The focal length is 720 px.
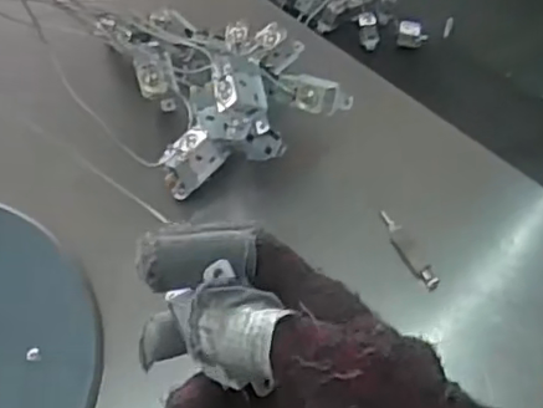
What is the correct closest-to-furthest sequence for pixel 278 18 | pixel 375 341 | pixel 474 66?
pixel 375 341 < pixel 278 18 < pixel 474 66

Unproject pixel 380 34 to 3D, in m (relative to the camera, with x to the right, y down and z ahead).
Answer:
(0.174, -0.269, 1.132)

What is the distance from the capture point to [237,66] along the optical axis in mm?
580

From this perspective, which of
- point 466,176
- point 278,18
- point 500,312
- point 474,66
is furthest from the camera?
point 474,66

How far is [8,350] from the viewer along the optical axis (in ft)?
1.786

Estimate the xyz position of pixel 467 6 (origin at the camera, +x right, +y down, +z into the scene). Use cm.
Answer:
(31.0, -31.2, 112.0)

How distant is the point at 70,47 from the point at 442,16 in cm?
64.2

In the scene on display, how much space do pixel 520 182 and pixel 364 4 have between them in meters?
0.564

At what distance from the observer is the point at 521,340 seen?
57.9 centimetres

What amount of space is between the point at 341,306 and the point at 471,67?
0.876 metres

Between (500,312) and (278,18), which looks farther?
(278,18)

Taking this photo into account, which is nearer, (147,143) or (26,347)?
(26,347)

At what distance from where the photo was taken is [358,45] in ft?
3.689

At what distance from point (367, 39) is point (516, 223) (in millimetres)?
536

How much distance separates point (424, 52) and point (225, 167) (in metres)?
0.580

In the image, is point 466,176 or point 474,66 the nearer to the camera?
point 466,176

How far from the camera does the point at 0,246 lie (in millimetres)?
603

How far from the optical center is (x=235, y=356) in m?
0.284

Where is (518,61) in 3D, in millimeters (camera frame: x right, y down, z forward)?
(381, -220, 1087)

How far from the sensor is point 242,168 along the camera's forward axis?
2.131 feet

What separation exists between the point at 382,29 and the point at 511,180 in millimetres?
543

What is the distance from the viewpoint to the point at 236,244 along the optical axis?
0.309 m

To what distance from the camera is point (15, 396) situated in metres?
0.526
